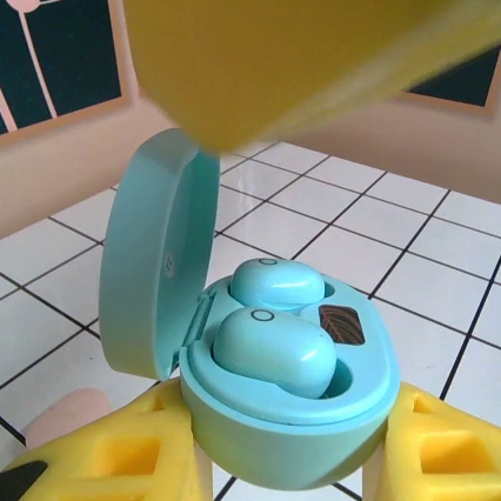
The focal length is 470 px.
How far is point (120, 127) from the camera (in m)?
0.661
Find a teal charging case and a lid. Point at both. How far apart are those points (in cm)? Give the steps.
Teal charging case: pixel (279, 440), depth: about 6.8 cm
Lid: pixel (138, 314), depth: about 7.4 cm
Offset in the image plane: about 2.8 cm
Depth offset = 7.4 - 6.8 = 0.6 cm
Distance = sqrt(offset in the image plane^2 + depth offset^2) = sqrt(2.8^2 + 0.6^2) = 2.9 cm
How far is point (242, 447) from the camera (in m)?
0.071
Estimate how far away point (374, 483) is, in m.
0.073
